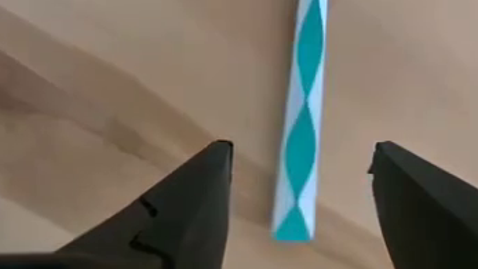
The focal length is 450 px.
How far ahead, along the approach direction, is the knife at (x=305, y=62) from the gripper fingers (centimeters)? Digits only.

4.7

